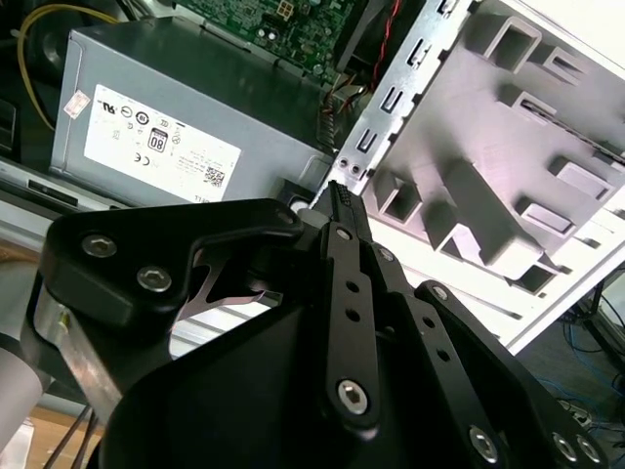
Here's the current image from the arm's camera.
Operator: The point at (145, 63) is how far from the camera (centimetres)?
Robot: 18.7
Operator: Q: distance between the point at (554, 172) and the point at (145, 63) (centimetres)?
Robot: 35.2
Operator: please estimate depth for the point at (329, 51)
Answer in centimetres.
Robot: 30.7
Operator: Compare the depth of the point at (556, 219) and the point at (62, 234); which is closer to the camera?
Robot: point at (62, 234)
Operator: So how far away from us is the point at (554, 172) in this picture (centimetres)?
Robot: 35.6
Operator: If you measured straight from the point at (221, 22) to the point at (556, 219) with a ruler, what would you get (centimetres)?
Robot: 35.6
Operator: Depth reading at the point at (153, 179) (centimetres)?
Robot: 21.6
